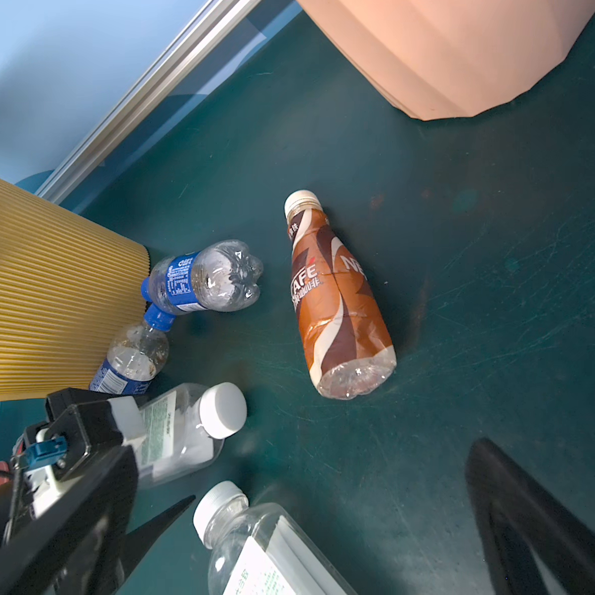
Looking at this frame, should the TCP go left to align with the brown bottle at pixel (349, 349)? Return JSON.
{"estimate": false}
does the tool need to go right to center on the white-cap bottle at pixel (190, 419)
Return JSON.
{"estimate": false}
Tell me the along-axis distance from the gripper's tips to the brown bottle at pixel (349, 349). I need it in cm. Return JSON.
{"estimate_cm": 9.6}
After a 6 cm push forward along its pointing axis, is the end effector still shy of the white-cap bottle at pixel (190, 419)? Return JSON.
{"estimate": true}
